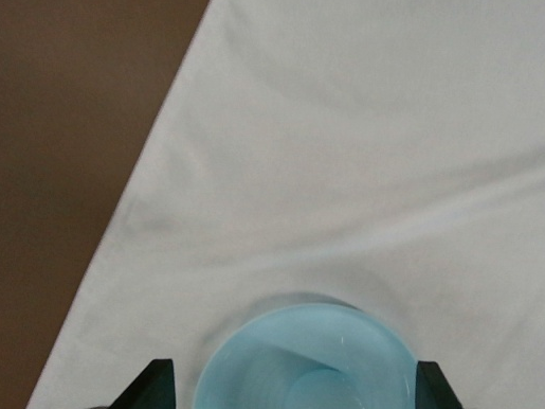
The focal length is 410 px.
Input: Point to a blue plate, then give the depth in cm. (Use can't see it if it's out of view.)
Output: [238, 377], 32.3 cm
